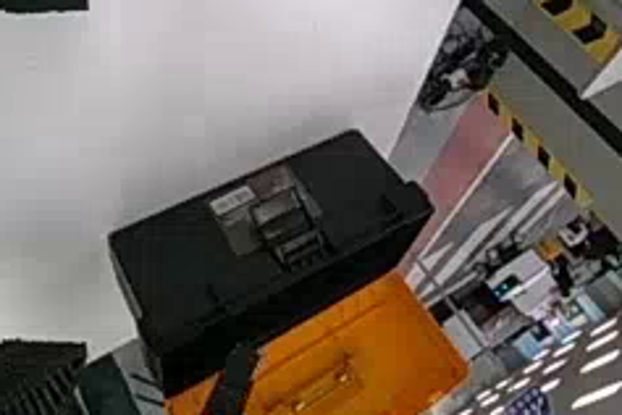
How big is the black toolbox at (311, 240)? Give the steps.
Physical size ≈ 34.5 cm
Edge pixels: (135, 317), (424, 192)
Size in pixels = √((424 − 135)² + (317 − 192)²) = 315 px
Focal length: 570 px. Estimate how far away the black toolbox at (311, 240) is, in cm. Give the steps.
Depth = focal length × physical size ÷ size in pixels = 570 × 34.5 ÷ 315 = 62.4 cm
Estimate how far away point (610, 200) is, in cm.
256.9
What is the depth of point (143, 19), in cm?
40.1
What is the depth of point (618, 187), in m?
2.52
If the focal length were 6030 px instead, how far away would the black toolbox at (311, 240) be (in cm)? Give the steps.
Depth = focal length × physical size ÷ size in pixels = 6030 × 34.5 ÷ 315 = 660.4 cm
